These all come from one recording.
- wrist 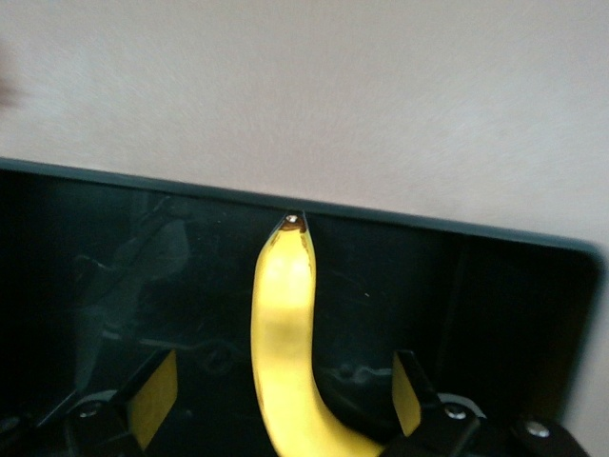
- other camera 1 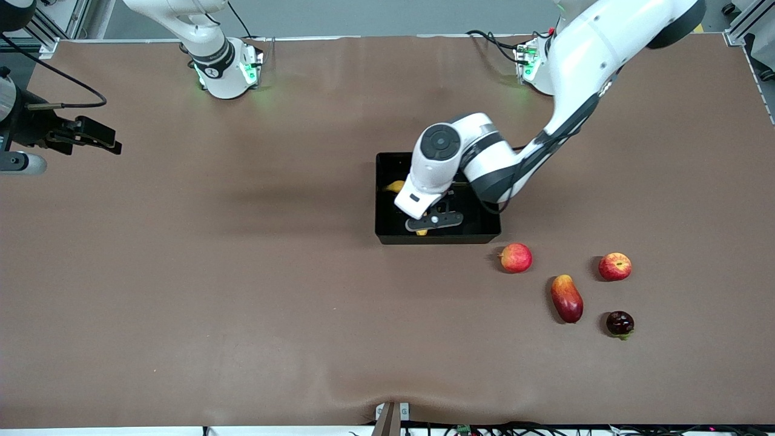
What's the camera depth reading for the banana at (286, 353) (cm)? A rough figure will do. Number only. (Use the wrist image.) 20
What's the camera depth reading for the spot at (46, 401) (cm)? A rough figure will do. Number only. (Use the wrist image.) 25
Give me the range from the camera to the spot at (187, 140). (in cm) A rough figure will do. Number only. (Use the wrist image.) 22
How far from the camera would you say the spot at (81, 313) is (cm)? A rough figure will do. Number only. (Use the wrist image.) 24
